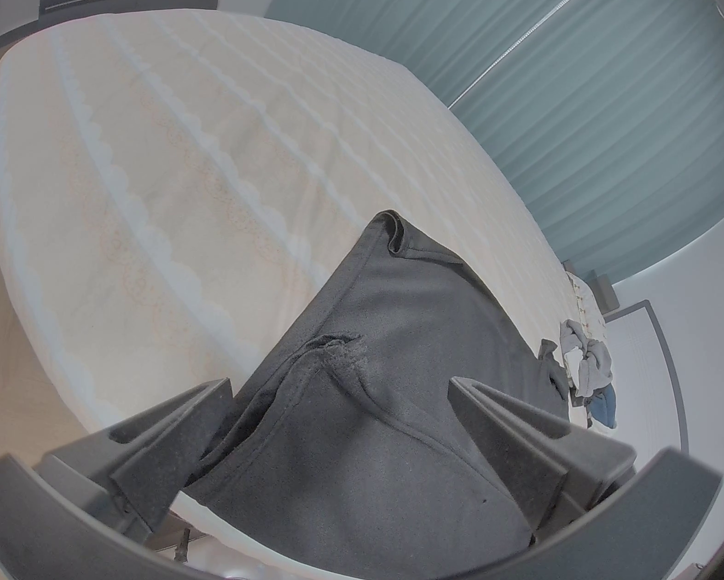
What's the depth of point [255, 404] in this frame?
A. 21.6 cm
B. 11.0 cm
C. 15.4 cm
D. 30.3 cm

B. 11.0 cm

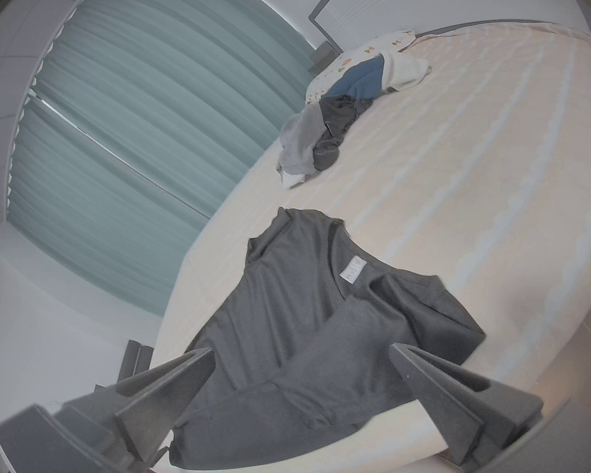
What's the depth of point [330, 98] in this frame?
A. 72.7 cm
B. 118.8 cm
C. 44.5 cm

C. 44.5 cm

